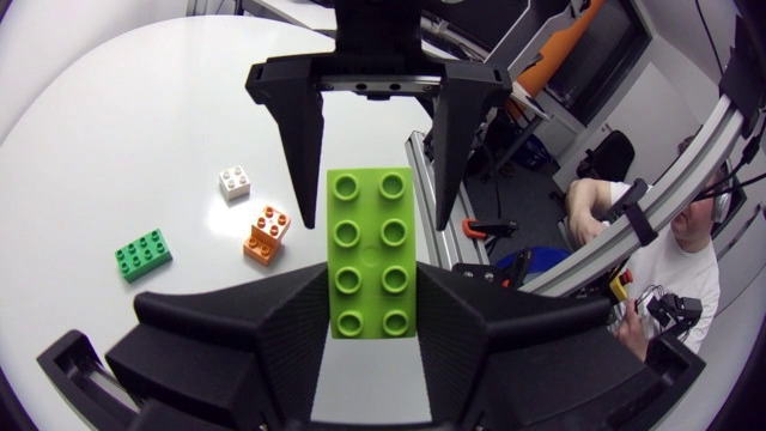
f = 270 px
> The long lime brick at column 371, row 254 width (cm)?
3.1cm
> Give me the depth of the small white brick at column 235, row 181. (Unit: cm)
30.0cm
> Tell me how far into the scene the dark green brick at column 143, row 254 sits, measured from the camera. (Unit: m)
0.197m
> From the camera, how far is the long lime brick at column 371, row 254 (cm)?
9.5cm
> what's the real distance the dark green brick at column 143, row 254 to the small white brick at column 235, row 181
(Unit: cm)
14.4cm
